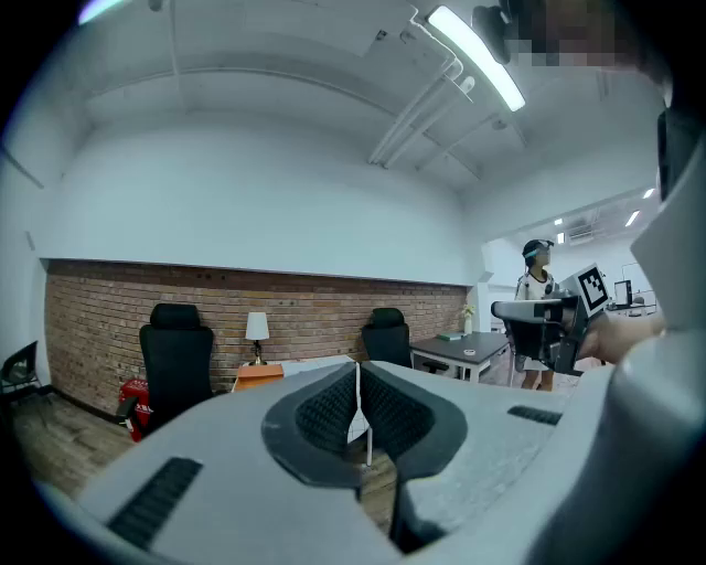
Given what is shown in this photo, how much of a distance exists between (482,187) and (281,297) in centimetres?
332.9

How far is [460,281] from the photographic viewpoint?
2129 millimetres

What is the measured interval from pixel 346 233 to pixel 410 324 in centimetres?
119.6

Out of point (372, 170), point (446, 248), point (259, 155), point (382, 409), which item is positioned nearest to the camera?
point (382, 409)

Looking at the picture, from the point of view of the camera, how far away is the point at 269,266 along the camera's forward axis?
1.112m

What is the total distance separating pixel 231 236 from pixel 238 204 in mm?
267

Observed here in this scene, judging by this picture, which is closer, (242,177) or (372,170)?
(242,177)

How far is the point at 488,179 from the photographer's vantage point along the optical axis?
2068 millimetres

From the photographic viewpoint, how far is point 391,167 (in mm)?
1856

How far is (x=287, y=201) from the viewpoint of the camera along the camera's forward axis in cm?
122.8

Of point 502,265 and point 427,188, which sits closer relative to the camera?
point 427,188

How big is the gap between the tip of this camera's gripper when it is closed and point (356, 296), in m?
1.431

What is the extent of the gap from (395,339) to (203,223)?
6.028 ft

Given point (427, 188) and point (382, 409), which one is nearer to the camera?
point (382, 409)

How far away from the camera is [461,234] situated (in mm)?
2358

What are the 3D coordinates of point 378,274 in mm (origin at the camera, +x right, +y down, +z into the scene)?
(219, -60, 1512)

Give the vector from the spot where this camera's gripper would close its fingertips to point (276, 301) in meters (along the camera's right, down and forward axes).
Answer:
(-0.621, 0.111, 1.116)

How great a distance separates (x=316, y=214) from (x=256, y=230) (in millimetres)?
494

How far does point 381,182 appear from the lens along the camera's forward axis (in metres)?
1.727

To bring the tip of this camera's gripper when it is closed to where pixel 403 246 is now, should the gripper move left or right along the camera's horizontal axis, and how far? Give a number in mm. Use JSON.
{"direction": "right", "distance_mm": 502}

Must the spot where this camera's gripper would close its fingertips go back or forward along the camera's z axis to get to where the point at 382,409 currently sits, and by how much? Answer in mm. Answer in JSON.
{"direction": "back", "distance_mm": 29}

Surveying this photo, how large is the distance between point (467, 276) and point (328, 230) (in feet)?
6.993

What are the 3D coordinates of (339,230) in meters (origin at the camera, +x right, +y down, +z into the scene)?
(-0.136, -0.438, 1.402)

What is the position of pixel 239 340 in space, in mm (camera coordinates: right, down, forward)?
(-854, 444, 1059)

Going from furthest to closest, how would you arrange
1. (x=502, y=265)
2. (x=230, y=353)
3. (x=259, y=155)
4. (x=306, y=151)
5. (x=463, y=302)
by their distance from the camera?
(x=502, y=265) → (x=463, y=302) → (x=306, y=151) → (x=259, y=155) → (x=230, y=353)

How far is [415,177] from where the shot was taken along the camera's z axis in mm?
2051

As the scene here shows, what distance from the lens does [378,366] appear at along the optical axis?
0.320ft
